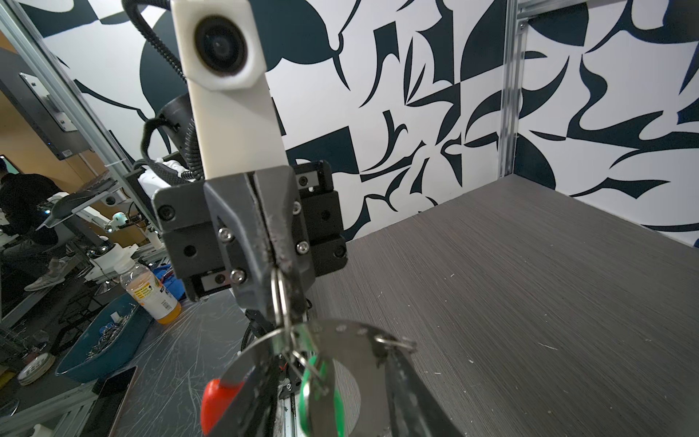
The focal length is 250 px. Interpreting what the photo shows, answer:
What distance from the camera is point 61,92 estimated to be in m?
0.495

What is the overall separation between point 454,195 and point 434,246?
30.1 centimetres

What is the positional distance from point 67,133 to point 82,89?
12.0 centimetres

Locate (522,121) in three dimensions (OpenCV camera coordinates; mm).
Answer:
(551, -272, 709)

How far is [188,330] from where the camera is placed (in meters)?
0.644

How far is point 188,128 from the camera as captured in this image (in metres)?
0.184

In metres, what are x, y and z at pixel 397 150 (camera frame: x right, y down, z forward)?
(0.191, -0.196, 0.725)

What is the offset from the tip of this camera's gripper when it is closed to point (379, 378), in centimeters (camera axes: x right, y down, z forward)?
(2.0, 1.0, 0.5)

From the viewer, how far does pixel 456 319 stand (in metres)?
0.460

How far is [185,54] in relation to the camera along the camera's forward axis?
105 mm

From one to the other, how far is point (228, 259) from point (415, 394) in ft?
0.323

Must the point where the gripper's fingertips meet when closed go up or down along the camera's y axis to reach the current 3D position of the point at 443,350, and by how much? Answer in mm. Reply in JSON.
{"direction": "down", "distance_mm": 161}

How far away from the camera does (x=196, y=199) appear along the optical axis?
126 millimetres

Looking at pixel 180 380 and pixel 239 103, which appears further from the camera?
pixel 180 380

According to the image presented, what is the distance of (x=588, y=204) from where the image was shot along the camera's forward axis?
0.581 m

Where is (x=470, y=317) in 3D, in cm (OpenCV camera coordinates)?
(25.6, 16.8, 45.5)

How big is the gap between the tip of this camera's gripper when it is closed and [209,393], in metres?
0.060

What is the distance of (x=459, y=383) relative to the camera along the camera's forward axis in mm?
379

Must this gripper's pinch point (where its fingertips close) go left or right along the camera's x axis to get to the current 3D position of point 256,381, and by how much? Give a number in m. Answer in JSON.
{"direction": "left", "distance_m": 0.023}

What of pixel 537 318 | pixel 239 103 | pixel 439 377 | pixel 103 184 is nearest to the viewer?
pixel 239 103

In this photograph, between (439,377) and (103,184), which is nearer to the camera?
(439,377)

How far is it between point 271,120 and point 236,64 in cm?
3.0

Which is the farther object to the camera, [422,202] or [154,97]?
[422,202]

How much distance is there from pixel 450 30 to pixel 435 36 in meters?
0.040

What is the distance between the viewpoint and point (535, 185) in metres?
0.693

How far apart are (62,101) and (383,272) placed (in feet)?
2.524

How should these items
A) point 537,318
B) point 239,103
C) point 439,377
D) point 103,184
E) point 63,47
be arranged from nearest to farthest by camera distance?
point 239,103
point 439,377
point 537,318
point 63,47
point 103,184
